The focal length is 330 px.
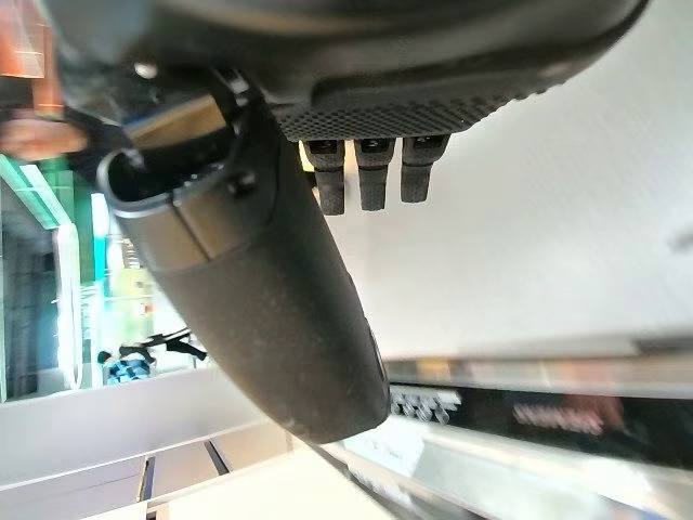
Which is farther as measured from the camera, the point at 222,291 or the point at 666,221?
the point at 666,221

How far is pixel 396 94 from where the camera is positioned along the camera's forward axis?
0.055m

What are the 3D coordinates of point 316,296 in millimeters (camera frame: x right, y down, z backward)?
(-6, 5, -68)

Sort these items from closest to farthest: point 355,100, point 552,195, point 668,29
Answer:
1. point 355,100
2. point 668,29
3. point 552,195

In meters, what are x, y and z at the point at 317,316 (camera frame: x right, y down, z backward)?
(-0.006, 0.010, -0.070)

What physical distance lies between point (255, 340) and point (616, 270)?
17.7 centimetres

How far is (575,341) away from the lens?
0.178 metres

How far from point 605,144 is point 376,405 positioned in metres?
0.163

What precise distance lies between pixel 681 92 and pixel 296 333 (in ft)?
0.597

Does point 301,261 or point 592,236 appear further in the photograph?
point 592,236

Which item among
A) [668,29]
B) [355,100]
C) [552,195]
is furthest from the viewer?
[552,195]

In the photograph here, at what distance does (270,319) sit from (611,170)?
177mm

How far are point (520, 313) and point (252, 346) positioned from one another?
0.608ft

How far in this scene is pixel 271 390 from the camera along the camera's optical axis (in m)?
0.076

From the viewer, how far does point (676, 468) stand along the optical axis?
0.140 meters

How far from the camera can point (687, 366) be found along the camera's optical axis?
139mm

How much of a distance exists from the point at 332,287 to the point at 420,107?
39 millimetres

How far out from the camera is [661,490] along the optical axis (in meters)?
0.142

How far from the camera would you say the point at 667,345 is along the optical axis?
145 millimetres

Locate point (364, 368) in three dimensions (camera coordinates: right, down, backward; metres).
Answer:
(0.005, 0.026, -0.086)

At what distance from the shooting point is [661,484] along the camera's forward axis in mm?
143

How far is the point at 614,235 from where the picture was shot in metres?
0.158

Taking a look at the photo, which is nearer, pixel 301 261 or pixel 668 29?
pixel 301 261
